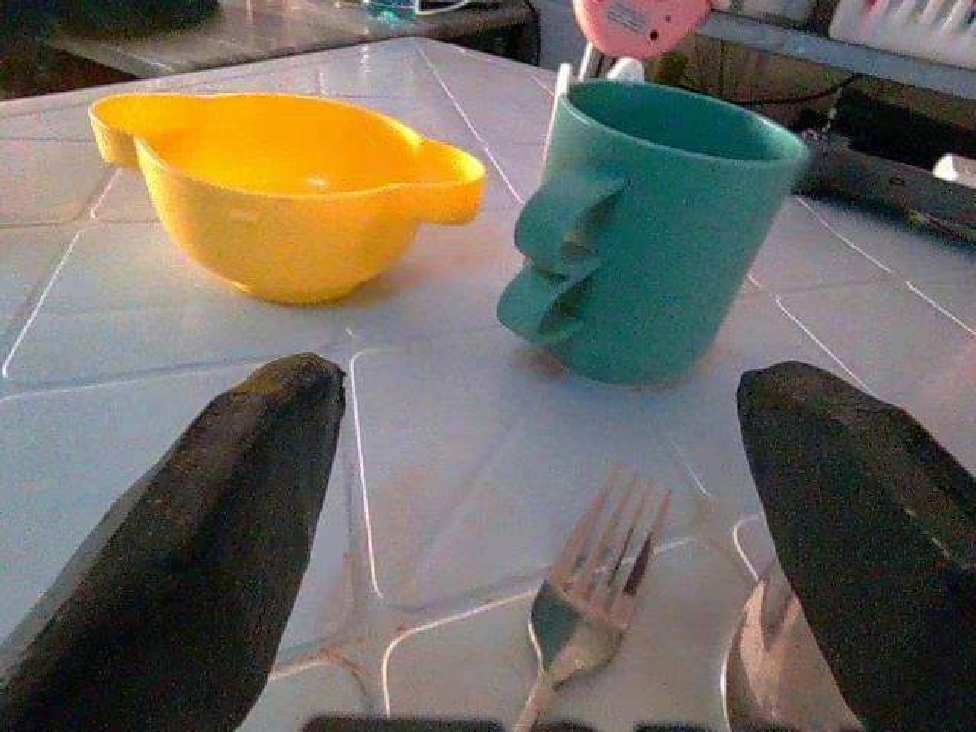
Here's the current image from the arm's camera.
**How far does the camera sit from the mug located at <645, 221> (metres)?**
~0.17 m

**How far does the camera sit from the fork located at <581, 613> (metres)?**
~0.15 m

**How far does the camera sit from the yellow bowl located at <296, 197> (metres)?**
~0.19 m

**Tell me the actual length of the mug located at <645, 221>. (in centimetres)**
~11 cm

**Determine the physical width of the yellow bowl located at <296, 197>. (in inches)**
~4 in

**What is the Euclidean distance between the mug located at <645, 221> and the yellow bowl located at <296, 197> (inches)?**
~4 in

